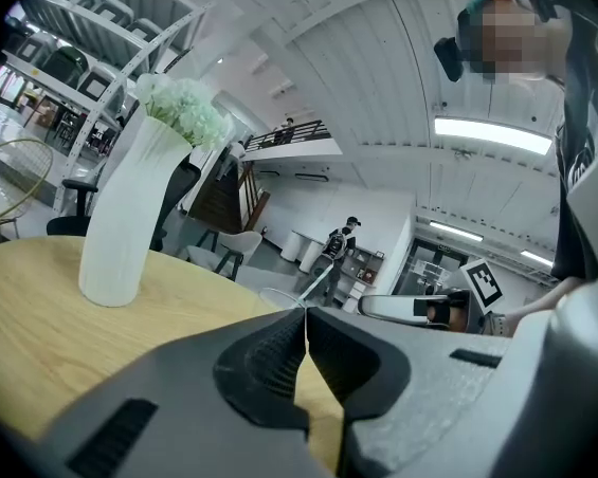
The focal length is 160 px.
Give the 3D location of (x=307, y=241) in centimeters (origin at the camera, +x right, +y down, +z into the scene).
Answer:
(21.0, 6.7, 396.0)

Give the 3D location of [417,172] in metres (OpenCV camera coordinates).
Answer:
(2.148, -1.182, 2.351)

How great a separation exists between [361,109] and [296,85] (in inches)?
37.71

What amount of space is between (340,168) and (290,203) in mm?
1876

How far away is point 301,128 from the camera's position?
4.209 metres

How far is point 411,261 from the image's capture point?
4.655 meters

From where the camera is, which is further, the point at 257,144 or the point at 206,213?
the point at 257,144

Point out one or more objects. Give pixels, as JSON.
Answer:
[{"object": "cup", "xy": [277, 300]}]

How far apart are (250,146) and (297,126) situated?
2818mm

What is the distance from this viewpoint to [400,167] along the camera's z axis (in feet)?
8.170

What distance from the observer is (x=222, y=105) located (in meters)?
5.136

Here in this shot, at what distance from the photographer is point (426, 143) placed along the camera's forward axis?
5.546 feet

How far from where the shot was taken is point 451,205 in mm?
2531

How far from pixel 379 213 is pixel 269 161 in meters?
3.457

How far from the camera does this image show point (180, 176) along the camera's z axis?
2.720 ft

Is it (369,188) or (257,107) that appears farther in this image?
(257,107)

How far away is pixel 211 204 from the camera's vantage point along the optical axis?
3539 millimetres

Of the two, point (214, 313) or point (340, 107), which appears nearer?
point (214, 313)
